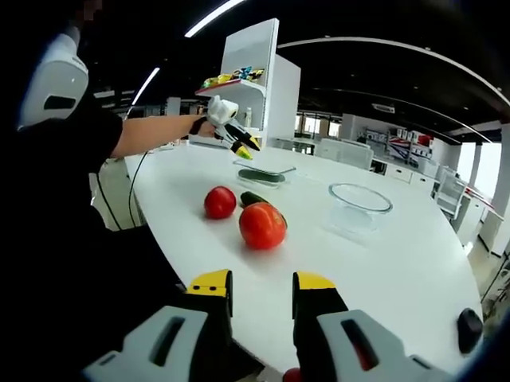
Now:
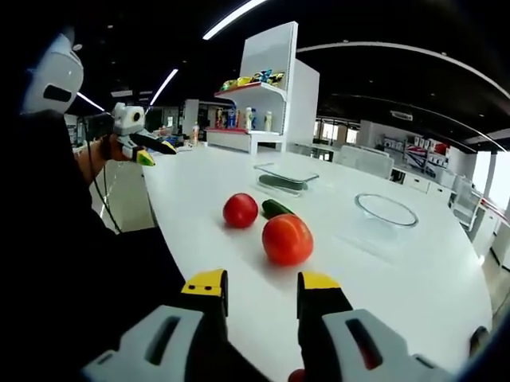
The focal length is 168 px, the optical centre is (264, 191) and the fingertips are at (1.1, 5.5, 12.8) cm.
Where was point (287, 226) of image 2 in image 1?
[260, 213]
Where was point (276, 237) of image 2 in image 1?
[250, 224]
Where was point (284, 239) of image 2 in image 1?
[257, 226]
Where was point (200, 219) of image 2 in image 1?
[183, 212]
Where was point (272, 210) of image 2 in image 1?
[250, 201]
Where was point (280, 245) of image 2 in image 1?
[254, 231]
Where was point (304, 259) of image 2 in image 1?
[278, 243]
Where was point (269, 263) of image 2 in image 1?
[246, 249]
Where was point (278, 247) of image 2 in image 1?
[253, 232]
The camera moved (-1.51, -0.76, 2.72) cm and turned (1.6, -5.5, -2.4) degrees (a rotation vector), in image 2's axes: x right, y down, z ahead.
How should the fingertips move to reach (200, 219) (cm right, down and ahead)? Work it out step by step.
In image 1: (183, 212)
Lens distortion: small
Corrected for the turn = (183, 212) rotated by (-1.6, 5.5, 2.4) degrees = (201, 213)
Shift in y = 213 - 219 = -6 px, too small to triangulate
Estimated depth ≈ 34.0 cm
Right of the camera ≈ -13.9 cm
Down from the camera ≈ 6.0 cm
Offset = (right, down, depth) - fingertips = (-13.9, 6.0, 34.0) - (1.1, 5.5, 12.8) = (-15.0, 0.5, 21.2) cm
Between the fingers? no
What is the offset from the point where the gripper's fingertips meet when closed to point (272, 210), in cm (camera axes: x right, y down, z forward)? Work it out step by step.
In image 1: (250, 201)
Lens distortion: small
Corrected for the turn = (250, 201) rotated by (-1.6, 5.5, 2.4) degrees = (266, 205)
Shift in x = 266 - 272 = -6 px, too small to triangulate
Estimated depth ≈ 36.3 cm
Right of the camera = (x - centre x) * depth / focal length = (272 - 264) * 36.3 / 168 = 1.7 cm
Down from the camera = (y - centre y) * depth / focal length = (210 - 191) * 36.3 / 168 = 4.1 cm
Offset = (right, down, depth) - fingertips = (1.7, 4.1, 36.3) - (1.1, 5.5, 12.8) = (0.6, -1.4, 23.5) cm
Between the fingers? no
